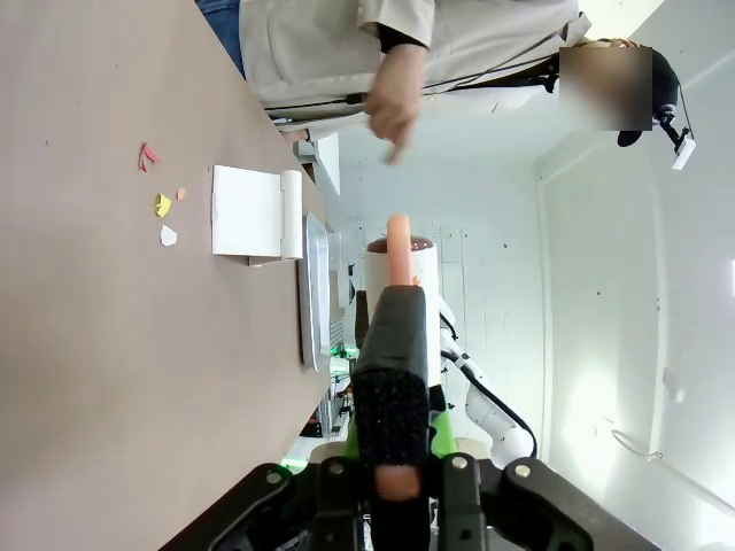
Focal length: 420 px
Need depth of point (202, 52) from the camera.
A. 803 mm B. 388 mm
B.
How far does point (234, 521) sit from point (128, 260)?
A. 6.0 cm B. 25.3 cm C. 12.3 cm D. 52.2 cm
B.
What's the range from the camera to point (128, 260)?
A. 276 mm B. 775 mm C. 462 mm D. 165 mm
A.
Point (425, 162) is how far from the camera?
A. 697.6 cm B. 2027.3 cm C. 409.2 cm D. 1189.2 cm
C.
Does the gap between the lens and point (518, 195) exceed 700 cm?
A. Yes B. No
B.
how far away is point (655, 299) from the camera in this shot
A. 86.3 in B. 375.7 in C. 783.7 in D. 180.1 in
A.
